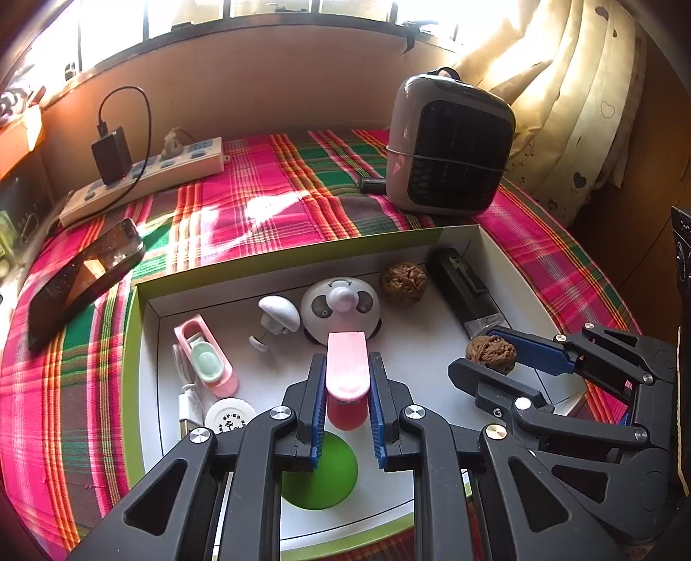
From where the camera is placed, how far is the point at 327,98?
1.195 ft

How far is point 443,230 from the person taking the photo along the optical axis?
0.175 m

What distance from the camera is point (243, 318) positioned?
0.153 metres

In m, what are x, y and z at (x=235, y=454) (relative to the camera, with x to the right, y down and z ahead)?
(-0.032, 0.047, 0.063)

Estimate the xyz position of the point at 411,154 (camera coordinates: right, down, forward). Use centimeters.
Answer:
(5.3, -11.2, 18.9)

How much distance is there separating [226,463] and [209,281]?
10.7 centimetres

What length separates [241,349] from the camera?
141 mm

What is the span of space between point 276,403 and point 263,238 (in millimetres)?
129

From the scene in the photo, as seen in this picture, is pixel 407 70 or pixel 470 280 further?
pixel 407 70

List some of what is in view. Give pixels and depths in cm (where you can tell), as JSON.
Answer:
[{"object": "pink-and-mint toy", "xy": [207, 358], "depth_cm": 11.4}, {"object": "round white tin", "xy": [229, 416], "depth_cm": 10.1}, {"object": "dark phone", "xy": [82, 280]}, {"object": "green disc", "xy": [321, 470]}, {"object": "white power strip", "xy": [142, 181], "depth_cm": 22.6}, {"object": "black charger", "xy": [112, 155]}]

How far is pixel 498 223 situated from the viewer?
0.860 ft

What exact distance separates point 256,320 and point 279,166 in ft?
0.706

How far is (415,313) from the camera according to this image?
16.8 centimetres

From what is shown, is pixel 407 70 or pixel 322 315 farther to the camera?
pixel 407 70

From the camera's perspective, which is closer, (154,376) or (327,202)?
(154,376)

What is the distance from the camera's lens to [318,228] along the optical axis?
0.214 metres

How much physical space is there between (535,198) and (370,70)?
2.029 ft

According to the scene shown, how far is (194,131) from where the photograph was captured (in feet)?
1.077
